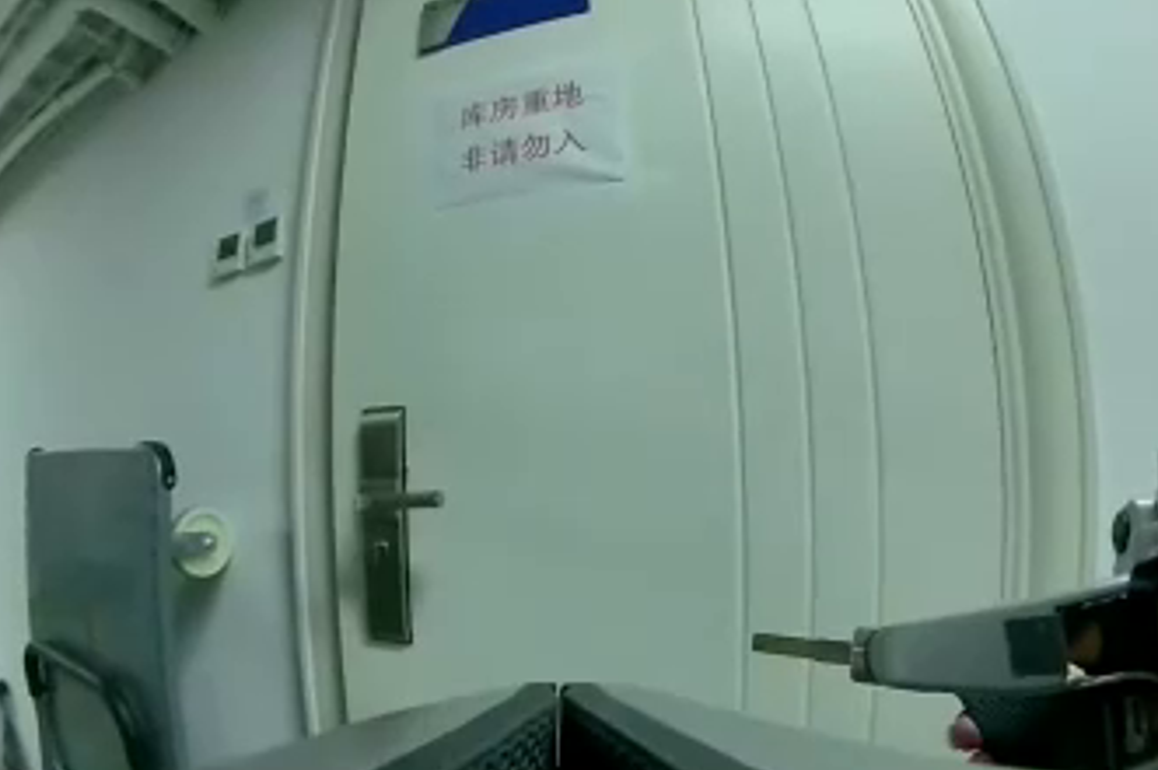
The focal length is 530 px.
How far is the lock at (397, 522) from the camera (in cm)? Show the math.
True size ≈ 33.5 cm
Endpoints: (397, 407), (397, 645)
Apparent size = 645 − 407 = 238 px
Distance = focal length × true size ÷ apparent size = 530 × 33.5 ÷ 238 = 74.6 cm
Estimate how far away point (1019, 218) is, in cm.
46.7
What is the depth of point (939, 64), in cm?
50.3
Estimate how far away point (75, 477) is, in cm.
80.8
